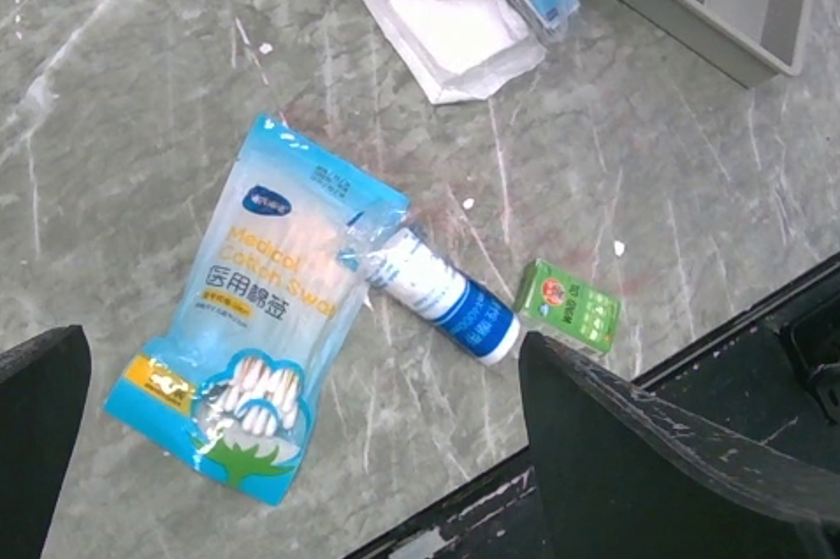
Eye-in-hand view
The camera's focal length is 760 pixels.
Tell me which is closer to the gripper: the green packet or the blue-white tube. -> blue-white tube
